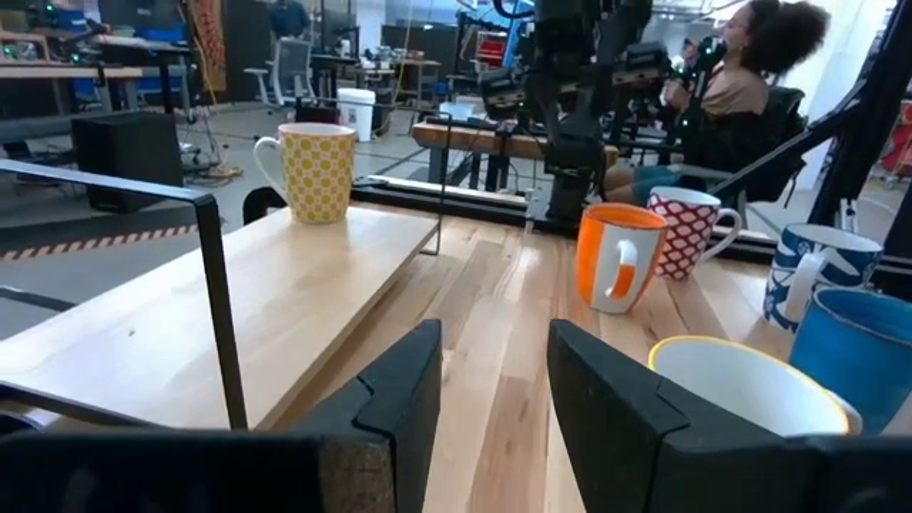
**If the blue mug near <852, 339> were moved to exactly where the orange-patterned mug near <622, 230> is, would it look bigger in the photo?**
no

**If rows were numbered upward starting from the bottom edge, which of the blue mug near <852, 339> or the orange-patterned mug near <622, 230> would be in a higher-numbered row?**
the orange-patterned mug

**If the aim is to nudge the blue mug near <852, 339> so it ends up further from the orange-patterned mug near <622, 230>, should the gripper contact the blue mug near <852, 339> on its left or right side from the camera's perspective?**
left

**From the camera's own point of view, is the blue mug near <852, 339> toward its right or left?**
right

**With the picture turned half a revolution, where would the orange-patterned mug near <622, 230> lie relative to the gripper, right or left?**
left

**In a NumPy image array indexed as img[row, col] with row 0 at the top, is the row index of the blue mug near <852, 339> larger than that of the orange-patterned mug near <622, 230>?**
yes

